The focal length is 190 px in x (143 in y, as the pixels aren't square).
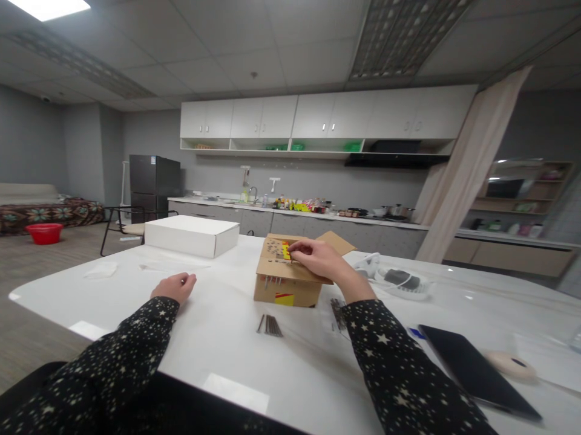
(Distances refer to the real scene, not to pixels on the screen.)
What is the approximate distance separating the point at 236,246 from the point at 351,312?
28.74 inches

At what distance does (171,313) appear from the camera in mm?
318

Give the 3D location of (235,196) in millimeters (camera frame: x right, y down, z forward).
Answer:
(-898, -451, 2968)

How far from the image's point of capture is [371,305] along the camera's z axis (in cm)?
29.0

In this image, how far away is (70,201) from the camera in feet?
9.731

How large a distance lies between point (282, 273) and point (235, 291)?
0.192 metres

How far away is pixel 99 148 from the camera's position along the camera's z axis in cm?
285.0

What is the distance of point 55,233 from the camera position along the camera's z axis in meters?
1.919

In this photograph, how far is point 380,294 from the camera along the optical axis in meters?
0.626

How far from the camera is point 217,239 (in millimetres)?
678

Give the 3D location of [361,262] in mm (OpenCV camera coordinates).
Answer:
(249, 220, 757)

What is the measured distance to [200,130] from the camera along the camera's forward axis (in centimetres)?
243.7

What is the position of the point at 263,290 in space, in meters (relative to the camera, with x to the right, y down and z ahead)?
(-0.067, 0.234, 0.447)

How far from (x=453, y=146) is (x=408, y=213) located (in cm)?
100.3

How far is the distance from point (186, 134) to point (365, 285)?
326.1 centimetres

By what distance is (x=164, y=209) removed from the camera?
2.878m
